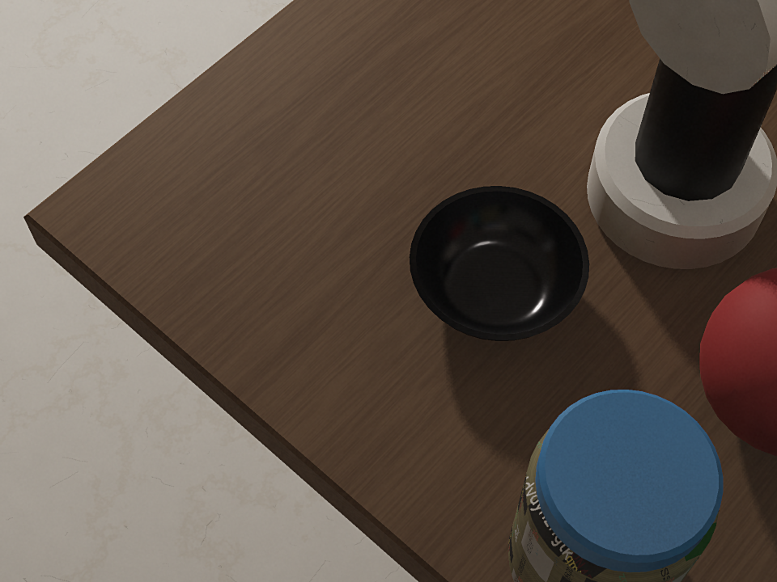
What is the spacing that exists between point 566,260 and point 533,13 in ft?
0.54

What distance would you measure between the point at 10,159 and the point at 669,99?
1066mm

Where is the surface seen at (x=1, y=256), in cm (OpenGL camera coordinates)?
(-42.7, 3.8, -135.9)

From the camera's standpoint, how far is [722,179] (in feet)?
1.80

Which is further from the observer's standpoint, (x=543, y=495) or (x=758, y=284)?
(x=758, y=284)

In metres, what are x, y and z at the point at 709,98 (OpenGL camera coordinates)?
(0.129, 0.078, -0.497)

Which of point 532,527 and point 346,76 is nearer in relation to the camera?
point 532,527

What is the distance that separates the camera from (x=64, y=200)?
0.60 m

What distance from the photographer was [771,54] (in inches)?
17.29

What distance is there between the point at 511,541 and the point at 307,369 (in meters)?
0.12

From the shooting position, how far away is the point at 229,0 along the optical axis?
154.1 cm

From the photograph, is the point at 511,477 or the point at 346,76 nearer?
the point at 511,477

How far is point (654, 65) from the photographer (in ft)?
2.11

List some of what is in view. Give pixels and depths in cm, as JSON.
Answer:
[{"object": "jar", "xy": [617, 494], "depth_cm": 42.0}]

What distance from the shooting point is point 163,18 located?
60.11 inches

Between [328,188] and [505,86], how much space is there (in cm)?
11.0

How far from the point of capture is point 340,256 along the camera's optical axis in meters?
0.59

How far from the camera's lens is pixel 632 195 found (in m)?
0.56
